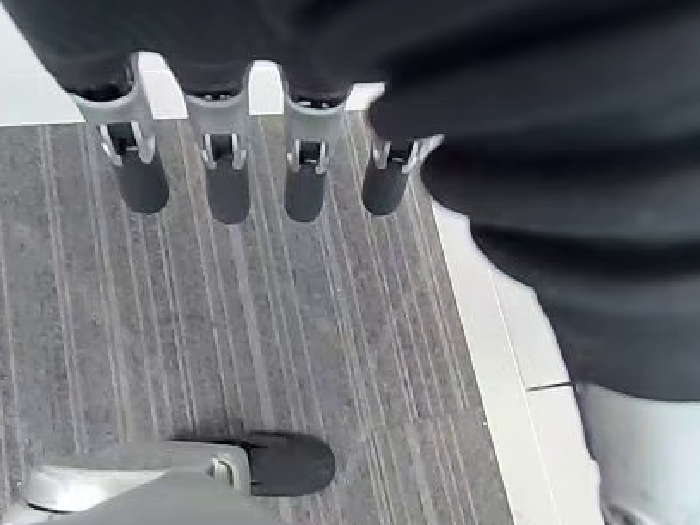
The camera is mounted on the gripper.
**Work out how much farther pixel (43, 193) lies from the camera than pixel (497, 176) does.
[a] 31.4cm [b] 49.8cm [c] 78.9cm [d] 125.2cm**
[b]

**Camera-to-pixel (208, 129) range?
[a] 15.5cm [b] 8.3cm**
[a]

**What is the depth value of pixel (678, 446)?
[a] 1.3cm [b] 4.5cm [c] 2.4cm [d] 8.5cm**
[d]

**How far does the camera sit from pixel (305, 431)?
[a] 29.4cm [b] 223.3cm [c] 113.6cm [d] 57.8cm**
[d]

